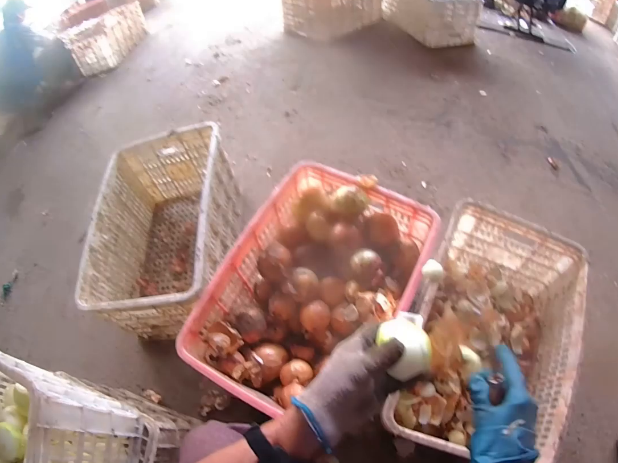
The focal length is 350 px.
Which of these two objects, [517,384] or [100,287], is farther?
[100,287]

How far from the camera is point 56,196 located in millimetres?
1294

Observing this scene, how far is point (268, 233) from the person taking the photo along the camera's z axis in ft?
2.550

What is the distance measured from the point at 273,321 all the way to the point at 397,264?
0.991 ft

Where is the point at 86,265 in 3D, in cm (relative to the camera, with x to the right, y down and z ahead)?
(-54.9, 6.4, 73.2)

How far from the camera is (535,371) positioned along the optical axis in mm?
660

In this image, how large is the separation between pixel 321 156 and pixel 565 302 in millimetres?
868

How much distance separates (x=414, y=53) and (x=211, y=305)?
1.504 metres

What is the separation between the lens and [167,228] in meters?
1.067

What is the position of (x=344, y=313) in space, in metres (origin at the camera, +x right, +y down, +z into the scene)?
(0.074, 0.171, 0.716)

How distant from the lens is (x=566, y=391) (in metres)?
0.479

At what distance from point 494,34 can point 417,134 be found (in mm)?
1203

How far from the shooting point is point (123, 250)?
0.914 metres

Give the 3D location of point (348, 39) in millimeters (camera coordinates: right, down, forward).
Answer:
(173, -975, 1570)

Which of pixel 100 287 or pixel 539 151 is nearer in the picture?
pixel 100 287

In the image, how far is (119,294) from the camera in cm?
85.9

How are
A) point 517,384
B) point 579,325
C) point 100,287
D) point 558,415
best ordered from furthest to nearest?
1. point 100,287
2. point 579,325
3. point 558,415
4. point 517,384

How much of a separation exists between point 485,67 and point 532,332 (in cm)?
136.5

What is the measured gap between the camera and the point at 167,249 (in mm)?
1026

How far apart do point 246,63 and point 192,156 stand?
0.828m

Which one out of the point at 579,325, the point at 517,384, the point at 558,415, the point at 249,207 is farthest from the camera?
the point at 249,207

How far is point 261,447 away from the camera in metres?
0.310

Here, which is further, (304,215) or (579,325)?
(304,215)
